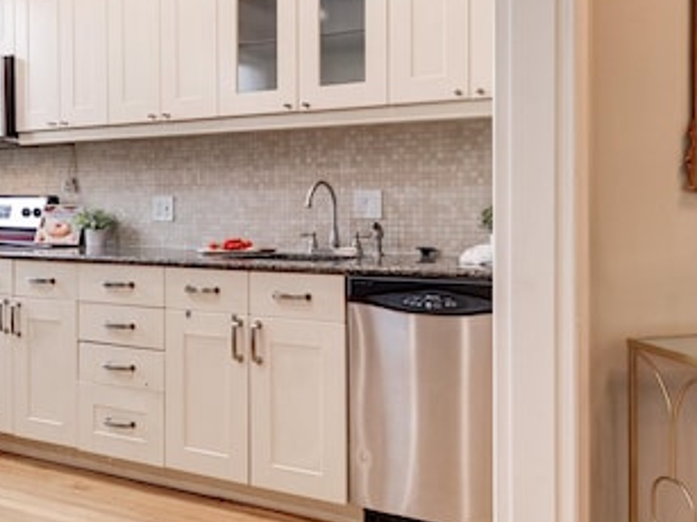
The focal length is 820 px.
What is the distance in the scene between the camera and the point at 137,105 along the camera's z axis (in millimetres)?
3594

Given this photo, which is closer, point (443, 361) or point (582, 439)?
point (582, 439)

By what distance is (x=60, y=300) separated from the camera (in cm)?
344

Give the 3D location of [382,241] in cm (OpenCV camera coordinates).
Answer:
(14, -8, 337)

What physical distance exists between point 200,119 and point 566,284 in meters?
2.09

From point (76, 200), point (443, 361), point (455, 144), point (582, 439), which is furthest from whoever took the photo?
point (76, 200)

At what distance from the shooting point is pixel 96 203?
4165 millimetres

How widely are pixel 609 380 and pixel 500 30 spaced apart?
2.97 feet

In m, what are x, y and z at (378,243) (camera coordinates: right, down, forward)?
(0.12, -0.07, 3.38)

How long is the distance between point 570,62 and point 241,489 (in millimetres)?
2002

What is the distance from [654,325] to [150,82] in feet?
7.88

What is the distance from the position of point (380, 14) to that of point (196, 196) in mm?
1368

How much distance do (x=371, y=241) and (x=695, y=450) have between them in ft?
5.32

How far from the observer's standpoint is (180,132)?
3.56 m

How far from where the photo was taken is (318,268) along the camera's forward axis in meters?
2.77

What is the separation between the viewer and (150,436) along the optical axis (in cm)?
320

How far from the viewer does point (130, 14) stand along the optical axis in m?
3.57

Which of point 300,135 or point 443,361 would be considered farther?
point 300,135

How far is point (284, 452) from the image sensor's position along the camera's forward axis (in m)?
2.88

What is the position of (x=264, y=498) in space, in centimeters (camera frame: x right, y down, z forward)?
(-30, 86, 299)

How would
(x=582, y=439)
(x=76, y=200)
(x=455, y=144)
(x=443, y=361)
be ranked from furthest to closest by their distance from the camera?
(x=76, y=200) → (x=455, y=144) → (x=443, y=361) → (x=582, y=439)

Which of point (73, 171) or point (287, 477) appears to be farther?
point (73, 171)

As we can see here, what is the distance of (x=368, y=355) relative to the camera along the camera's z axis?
8.80ft
